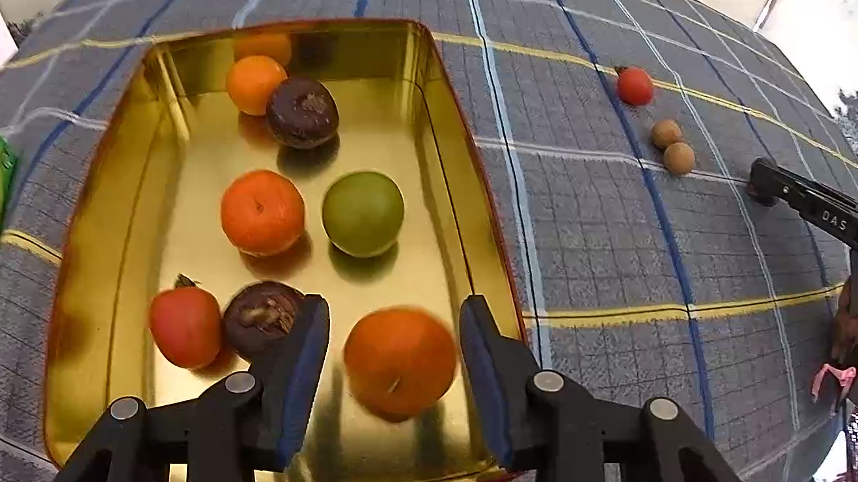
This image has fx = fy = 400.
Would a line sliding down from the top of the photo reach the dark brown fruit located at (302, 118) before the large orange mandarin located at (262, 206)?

yes

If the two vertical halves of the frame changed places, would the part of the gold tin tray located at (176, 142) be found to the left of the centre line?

no

